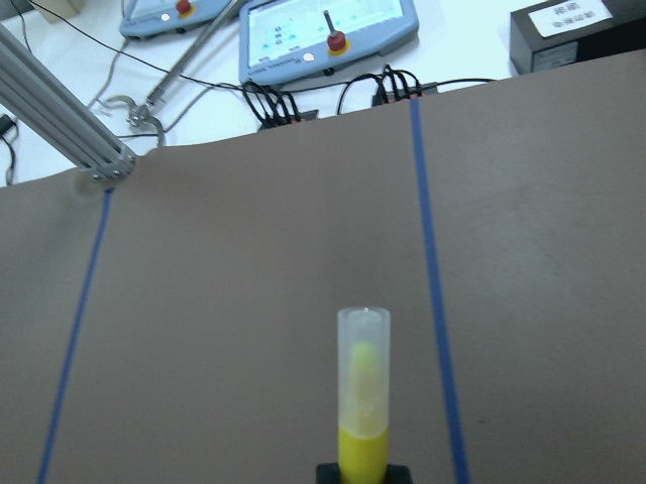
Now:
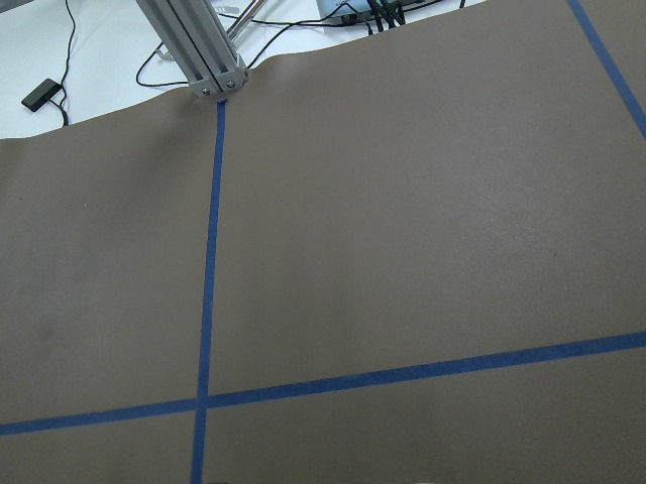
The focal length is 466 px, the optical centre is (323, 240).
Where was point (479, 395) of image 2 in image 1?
out of view
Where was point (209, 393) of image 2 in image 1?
out of view
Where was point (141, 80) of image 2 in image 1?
hidden
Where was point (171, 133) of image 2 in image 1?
[64, 215]
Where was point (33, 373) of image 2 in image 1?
out of view
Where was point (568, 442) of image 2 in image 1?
out of view
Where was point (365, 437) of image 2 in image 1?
out of view
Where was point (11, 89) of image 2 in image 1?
out of view
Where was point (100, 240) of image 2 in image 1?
out of view
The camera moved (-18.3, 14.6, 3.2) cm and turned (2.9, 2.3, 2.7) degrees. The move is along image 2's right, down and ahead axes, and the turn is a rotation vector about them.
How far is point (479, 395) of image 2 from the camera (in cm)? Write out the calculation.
In image 1: out of view, so can't triangulate
Depth by eye ≈ 32.5 cm
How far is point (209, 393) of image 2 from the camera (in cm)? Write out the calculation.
In image 1: out of view, so can't triangulate
Depth by eye ≈ 38.5 cm
